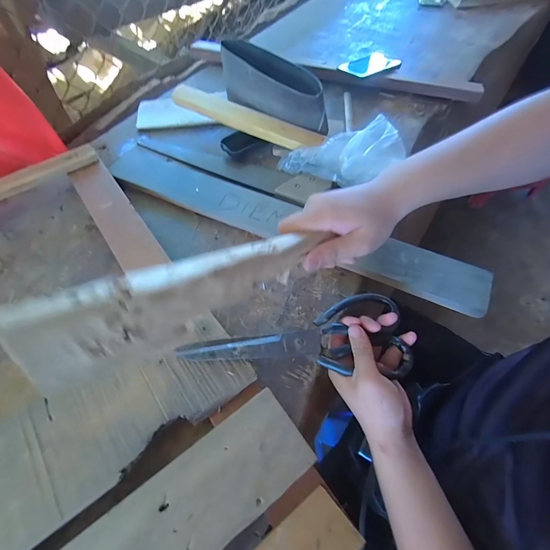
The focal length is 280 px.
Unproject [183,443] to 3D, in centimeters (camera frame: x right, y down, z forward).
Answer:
(-10.6, 19.4, 30.5)

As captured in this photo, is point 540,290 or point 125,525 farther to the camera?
point 540,290

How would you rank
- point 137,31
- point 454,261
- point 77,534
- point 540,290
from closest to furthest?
1. point 77,534
2. point 454,261
3. point 540,290
4. point 137,31

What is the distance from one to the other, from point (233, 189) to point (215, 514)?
451 millimetres

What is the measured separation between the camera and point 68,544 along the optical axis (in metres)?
0.225

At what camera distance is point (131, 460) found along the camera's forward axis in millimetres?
264

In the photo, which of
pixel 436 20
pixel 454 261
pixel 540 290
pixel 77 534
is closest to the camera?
pixel 77 534

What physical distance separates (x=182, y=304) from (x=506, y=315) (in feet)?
4.734

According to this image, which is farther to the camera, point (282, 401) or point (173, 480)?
point (282, 401)

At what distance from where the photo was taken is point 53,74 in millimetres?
1683

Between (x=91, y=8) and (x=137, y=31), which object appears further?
(x=137, y=31)

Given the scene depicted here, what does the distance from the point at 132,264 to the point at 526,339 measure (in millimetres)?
1425

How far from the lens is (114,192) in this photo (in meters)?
0.472

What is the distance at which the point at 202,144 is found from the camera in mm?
585

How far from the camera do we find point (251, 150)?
1.825 feet

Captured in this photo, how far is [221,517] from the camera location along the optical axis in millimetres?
244

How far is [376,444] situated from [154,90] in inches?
39.03

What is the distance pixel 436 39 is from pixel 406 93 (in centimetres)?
30.9

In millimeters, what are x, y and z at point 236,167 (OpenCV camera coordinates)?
(-76, -202, 541)

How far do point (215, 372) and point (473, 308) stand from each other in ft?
1.150

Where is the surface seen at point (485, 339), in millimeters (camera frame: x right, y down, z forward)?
(848, 265, 1167)

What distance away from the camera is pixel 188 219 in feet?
1.591

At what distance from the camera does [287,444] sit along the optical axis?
0.274 m
